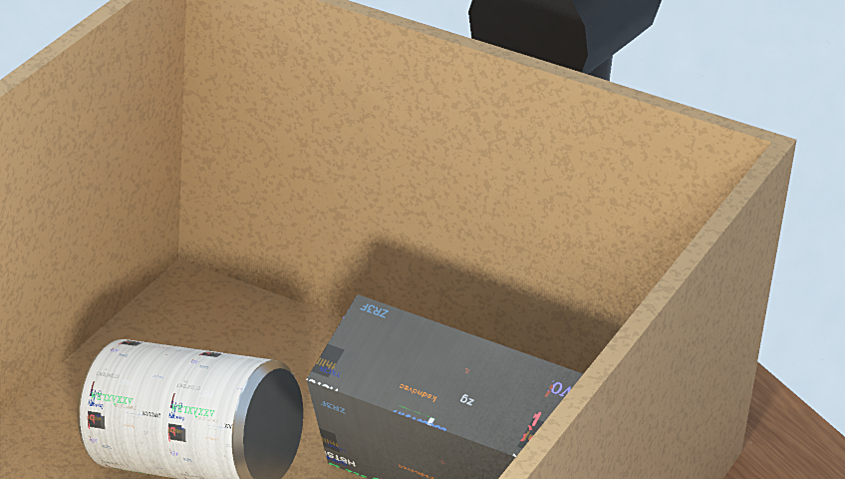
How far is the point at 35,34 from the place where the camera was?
3.83 meters

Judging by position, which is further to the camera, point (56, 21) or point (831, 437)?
point (56, 21)

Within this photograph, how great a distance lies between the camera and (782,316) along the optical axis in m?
3.37

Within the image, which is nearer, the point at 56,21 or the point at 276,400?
the point at 276,400

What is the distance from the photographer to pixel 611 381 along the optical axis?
4.262ft

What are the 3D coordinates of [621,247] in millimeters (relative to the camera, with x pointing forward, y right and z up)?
(1570, 117, -5)

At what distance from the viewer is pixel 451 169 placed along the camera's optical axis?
1.60 meters

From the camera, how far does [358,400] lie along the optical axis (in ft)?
4.88

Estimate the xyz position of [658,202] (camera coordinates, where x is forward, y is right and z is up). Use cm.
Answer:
(154.3, 13.6, 2.2)

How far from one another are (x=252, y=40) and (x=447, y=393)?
27.7cm

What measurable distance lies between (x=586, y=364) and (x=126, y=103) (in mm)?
319

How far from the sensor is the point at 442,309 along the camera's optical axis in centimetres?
165.5

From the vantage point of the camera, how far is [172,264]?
173.0 cm

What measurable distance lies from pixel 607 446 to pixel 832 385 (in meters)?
1.97

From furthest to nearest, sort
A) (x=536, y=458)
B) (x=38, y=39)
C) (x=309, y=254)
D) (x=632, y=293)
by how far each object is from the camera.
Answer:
(x=38, y=39) > (x=309, y=254) > (x=632, y=293) > (x=536, y=458)

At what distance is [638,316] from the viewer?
1335 mm

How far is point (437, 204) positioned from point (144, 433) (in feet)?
0.80
